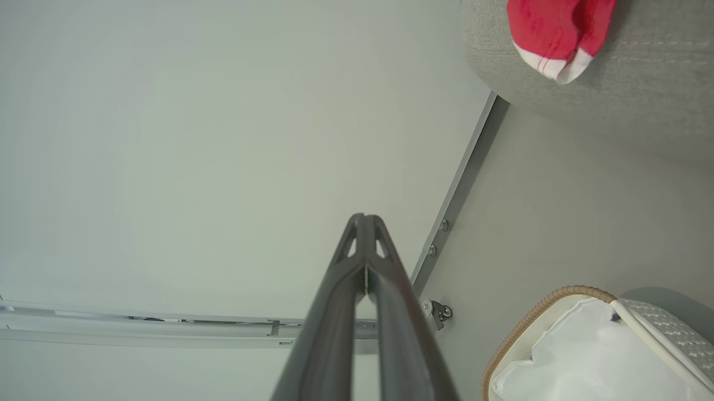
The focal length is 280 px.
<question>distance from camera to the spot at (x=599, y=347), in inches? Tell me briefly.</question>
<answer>About 14.2 inches.</answer>
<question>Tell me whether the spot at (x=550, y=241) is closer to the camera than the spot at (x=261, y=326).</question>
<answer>yes</answer>
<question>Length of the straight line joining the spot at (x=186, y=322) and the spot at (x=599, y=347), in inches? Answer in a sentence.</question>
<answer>My estimate is 37.5 inches.</answer>
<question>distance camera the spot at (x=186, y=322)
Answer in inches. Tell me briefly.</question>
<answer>Somewhere near 31.2 inches.</answer>
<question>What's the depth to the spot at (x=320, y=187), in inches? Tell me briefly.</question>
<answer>Depth: 26.6 inches.</answer>
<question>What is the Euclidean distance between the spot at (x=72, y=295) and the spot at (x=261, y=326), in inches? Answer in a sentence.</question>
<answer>I'd say 20.4 inches.</answer>
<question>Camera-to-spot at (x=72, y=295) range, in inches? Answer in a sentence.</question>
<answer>I'd estimate 28.1 inches.</answer>
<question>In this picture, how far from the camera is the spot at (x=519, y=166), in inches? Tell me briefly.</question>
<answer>About 24.1 inches from the camera.</answer>
